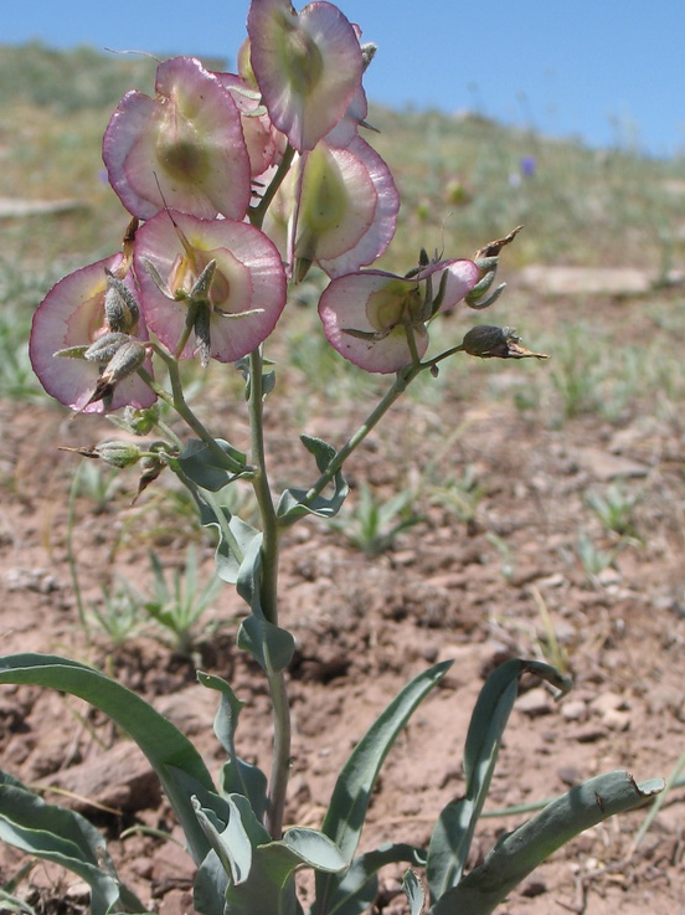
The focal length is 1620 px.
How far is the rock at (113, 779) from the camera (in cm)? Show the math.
Endpoints: (64, 802), (148, 760)
True size: about 2.3 cm
Size in the image = sqrt((148 - 64)^2 + (802 - 760)^2) = 94 px
Depth = focal length * true size / size in the image = 1620 * 2.3 / 94 = 39.6 cm
